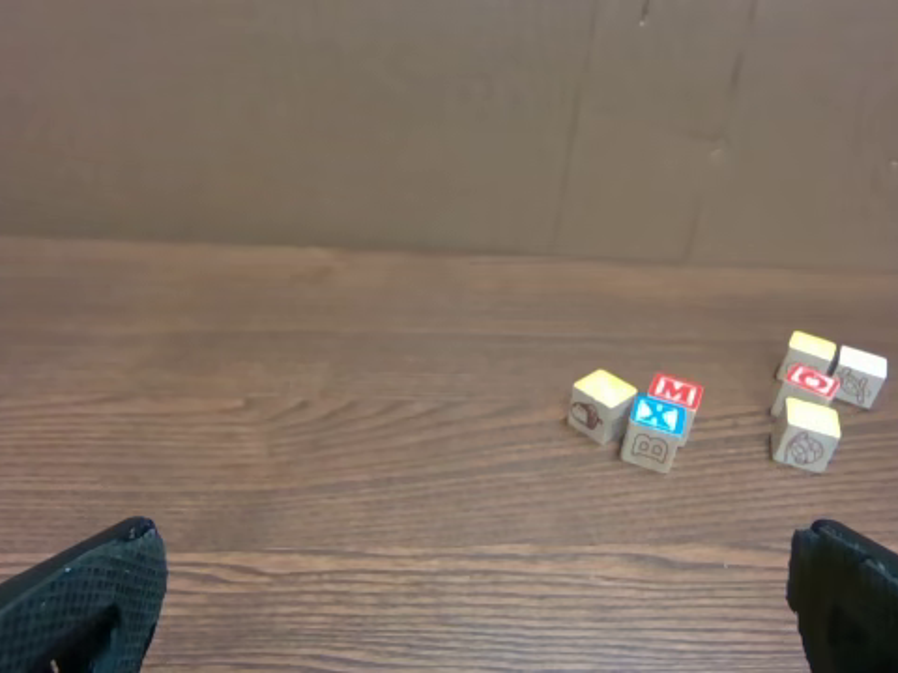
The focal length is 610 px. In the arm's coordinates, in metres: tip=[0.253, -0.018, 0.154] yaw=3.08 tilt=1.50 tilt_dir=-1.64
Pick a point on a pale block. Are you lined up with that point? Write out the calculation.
Pale block: pixel (863, 367)
Where the gripper would land if it went straight down: below the picture
Offset right in the picture ≈ 0.292 m
Offset up in the picture ≈ 0.298 m
Picture right, in the arm's axes = (cos(yaw), sin(yaw)) = (cos(3.08), sin(3.08)) = (-0.998, 0.062)
Picture up, in the arm's axes = (-sin(yaw), cos(yaw)) = (-0.062, -0.998)
Move = offset right · picture right + offset up · picture up = 0.292 · (-0.998, 0.062) + 0.298 · (-0.062, -0.998) = (-0.310, -0.279) m
Goal = tip + move = (0.253, -0.018) + (-0.310, -0.279) = (-0.057, -0.297) m
Length of the move = √((-0.310)² + (-0.279)²) = 0.417 m
Lined up (within 0.02 m)? 0.417 ≥ 0.02, so no
